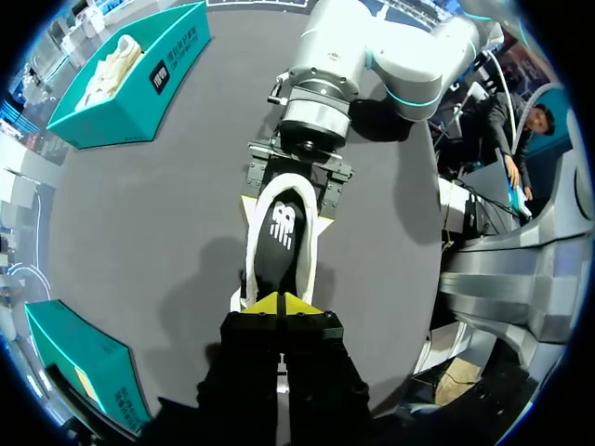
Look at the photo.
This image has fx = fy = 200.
How far apart are the spot at column 242, row 224 and the dark insole at column 279, row 237 in real space, point to point? [centimeters] A rough figure will do.
7 centimetres
The spot at column 240, row 159 or the dark insole at column 279, row 237, farther from camera?
The spot at column 240, row 159
For this photo, is the spot at column 271, row 146 or the spot at column 242, row 224 closer to the camera?
The spot at column 271, row 146
Find the distance between the spot at column 271, row 146 and the spot at column 311, row 216. [centimeters] A rough figure will do.
10 centimetres
How far into the scene is the spot at column 200, row 111, counting from the camera? [centimeters] A rough figure will do.
30 centimetres
Pick the farther one: the spot at column 366, row 127 or the spot at column 311, row 216.
The spot at column 366, row 127
